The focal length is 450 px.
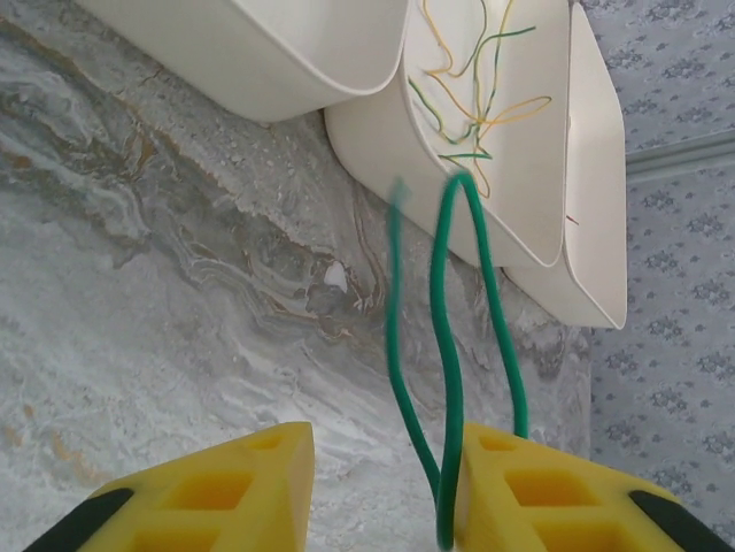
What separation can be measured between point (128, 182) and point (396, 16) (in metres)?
0.164

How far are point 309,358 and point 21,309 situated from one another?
0.476ft

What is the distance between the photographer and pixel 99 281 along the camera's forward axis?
0.613 ft

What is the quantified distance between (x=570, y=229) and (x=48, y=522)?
26.47 inches

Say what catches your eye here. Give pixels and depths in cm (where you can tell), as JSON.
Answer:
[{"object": "table", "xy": [173, 289], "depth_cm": 21.1}, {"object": "green cable", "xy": [447, 381]}]

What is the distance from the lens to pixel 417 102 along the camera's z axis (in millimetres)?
381

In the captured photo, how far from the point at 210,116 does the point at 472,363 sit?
12.12 inches

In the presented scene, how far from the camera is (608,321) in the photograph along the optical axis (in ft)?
1.760

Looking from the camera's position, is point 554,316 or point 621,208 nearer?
point 554,316

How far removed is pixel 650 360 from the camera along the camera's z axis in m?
0.730

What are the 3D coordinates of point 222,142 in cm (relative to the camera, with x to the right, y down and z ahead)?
(-8.0, -7.1, 23.8)

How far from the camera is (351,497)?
0.289m

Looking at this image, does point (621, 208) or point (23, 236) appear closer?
point (23, 236)

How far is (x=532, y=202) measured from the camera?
0.439m

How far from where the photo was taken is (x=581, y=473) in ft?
0.223

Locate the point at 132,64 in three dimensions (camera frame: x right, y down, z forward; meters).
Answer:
(-0.110, -0.097, 0.205)

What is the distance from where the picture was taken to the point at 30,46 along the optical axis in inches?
6.90

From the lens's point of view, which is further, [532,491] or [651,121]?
[651,121]
